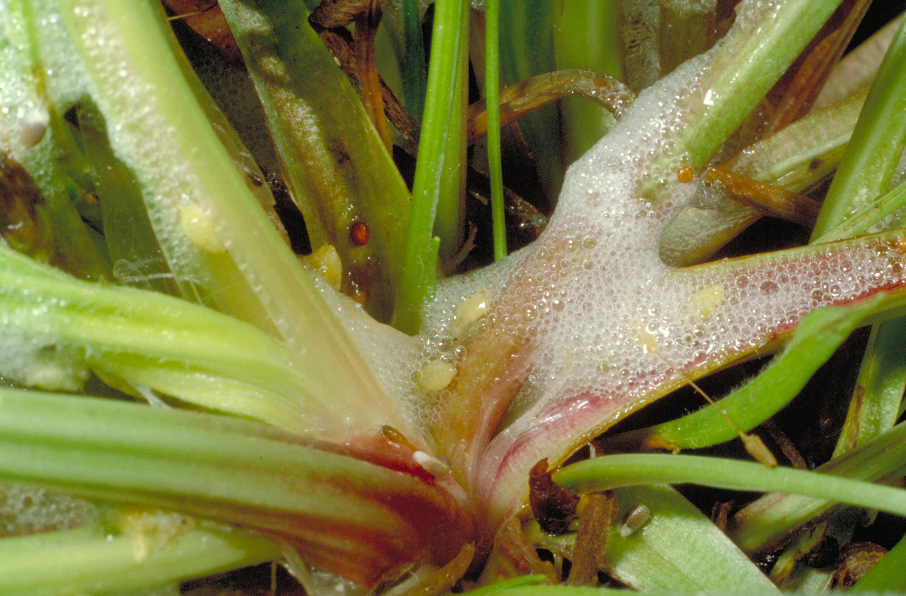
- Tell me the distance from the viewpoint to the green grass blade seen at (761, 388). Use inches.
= 1.9
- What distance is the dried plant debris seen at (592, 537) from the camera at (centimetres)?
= 5.3
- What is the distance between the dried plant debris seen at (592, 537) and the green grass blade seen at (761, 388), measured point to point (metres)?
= 0.017
